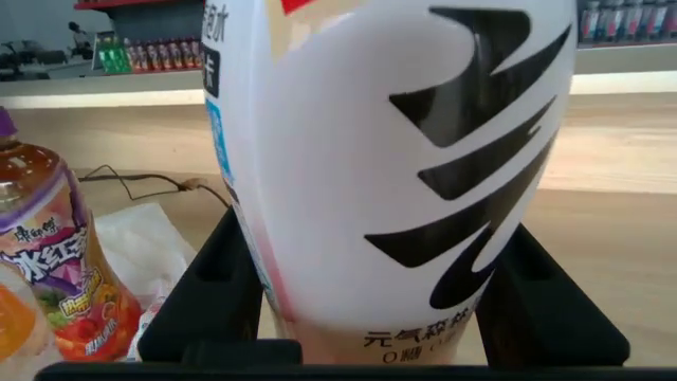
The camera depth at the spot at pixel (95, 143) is twenty-five inches.
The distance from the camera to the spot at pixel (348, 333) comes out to three inches.
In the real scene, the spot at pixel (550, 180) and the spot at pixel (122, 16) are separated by ninety-seven inches, point to point.
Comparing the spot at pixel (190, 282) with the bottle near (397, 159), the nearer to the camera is the bottle near (397, 159).
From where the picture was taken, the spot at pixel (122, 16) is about eighty inches away.
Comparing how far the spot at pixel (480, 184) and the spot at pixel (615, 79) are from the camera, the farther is the spot at pixel (615, 79).
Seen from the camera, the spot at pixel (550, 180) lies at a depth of seventeen inches.
